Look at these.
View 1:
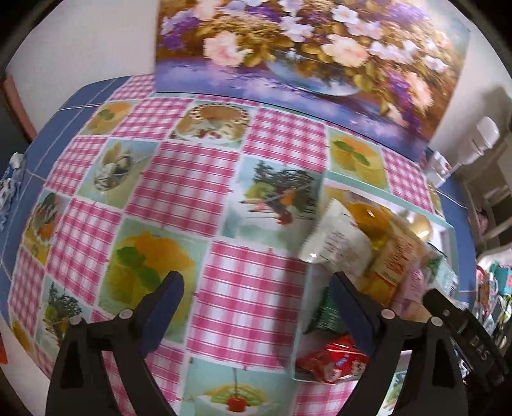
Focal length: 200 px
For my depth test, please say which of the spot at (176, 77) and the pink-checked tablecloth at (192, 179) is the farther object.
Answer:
The spot at (176, 77)
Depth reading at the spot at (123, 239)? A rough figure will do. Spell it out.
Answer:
One hundred ninety-six millimetres
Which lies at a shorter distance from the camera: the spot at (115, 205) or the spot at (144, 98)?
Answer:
The spot at (115, 205)
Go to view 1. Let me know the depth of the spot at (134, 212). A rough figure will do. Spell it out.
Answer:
Two hundred ten millimetres
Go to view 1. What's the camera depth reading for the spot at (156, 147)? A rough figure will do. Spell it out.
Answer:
Two hundred fifty-four millimetres
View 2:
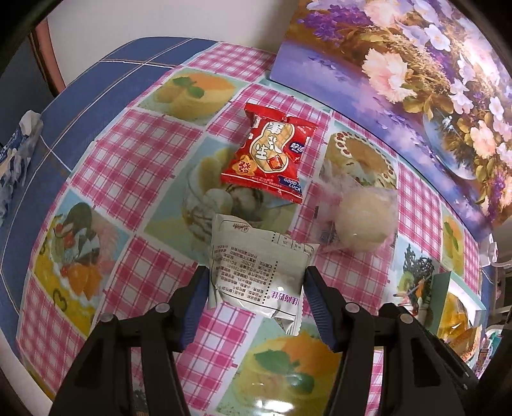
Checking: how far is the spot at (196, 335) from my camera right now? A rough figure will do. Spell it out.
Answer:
One hundred thirty-three millimetres
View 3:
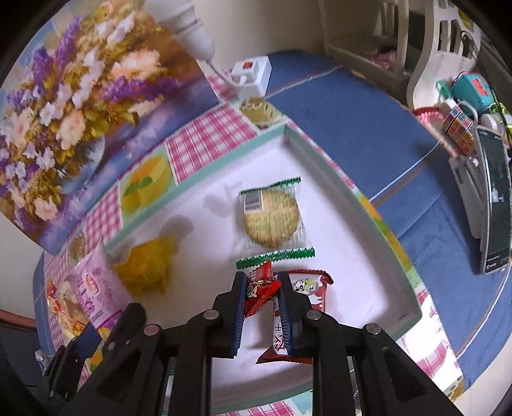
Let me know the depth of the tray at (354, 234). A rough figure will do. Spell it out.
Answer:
One hundred sixty-eight millimetres
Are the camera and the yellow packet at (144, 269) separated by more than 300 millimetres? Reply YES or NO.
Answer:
NO
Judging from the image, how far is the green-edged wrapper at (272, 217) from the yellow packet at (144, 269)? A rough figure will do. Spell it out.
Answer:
One hundred thirty-six millimetres
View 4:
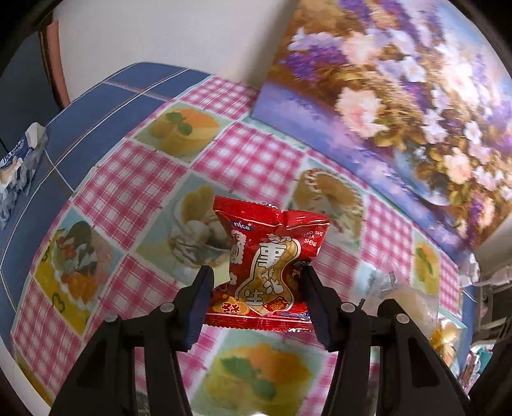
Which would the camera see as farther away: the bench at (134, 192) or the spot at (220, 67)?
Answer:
The spot at (220, 67)
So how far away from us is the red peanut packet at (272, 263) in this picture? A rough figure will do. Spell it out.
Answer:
Ninety-seven millimetres
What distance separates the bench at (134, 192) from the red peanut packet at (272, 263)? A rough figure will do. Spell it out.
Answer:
One hundred ninety-five millimetres
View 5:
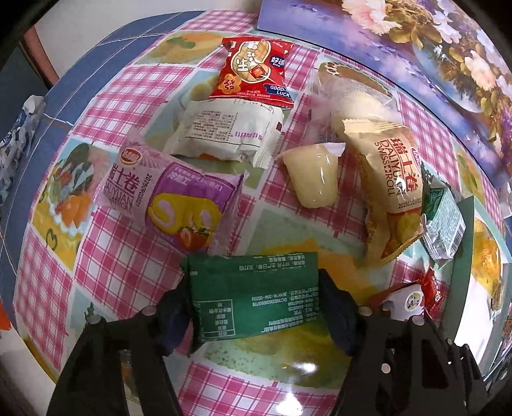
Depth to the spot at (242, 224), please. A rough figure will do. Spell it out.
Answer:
One hundred thirty-three millimetres
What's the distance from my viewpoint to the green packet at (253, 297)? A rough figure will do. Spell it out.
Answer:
Eighty-eight millimetres
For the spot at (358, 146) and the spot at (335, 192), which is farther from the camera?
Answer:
The spot at (335, 192)
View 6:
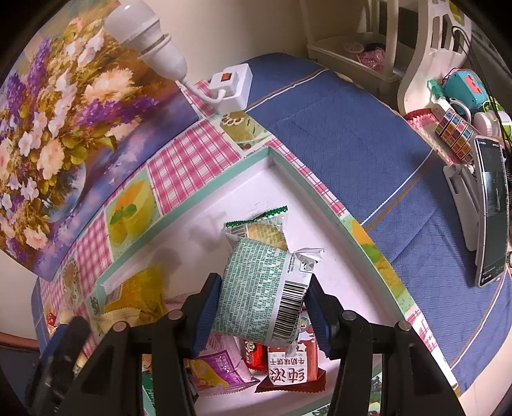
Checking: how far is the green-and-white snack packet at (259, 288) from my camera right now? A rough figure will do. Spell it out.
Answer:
One hundred eight millimetres
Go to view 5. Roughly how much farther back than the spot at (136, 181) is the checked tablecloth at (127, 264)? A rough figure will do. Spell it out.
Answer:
Twenty-one millimetres
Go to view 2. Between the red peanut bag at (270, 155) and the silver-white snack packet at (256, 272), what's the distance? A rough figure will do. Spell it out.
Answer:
Ninety-two millimetres
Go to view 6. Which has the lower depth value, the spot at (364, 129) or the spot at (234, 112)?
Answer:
The spot at (364, 129)
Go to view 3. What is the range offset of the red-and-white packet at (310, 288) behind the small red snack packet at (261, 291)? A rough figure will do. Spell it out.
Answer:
Thirty-three millimetres
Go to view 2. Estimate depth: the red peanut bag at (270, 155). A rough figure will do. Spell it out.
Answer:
One hundred fifty-two millimetres
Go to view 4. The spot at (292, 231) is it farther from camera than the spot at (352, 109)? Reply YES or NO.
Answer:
NO
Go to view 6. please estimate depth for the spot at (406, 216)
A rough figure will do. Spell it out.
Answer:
One hundred sixty-three millimetres
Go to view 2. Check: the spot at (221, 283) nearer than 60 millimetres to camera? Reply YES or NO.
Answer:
NO
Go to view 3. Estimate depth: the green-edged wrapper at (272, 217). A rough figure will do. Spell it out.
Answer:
One hundred seventy millimetres
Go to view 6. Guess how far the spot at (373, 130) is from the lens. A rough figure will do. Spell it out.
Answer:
Two hundred one millimetres
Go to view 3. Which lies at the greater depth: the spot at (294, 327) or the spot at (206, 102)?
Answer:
The spot at (206, 102)
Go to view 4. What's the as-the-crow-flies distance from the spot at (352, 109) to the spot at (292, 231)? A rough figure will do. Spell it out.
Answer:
Two hundred forty-six millimetres
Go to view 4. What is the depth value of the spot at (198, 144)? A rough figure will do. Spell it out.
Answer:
Two hundred fifty-four millimetres
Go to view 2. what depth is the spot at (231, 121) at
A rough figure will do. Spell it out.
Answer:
Two hundred three millimetres
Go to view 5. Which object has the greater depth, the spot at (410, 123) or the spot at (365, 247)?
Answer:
The spot at (410, 123)
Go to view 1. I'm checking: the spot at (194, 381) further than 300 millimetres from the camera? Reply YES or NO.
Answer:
NO
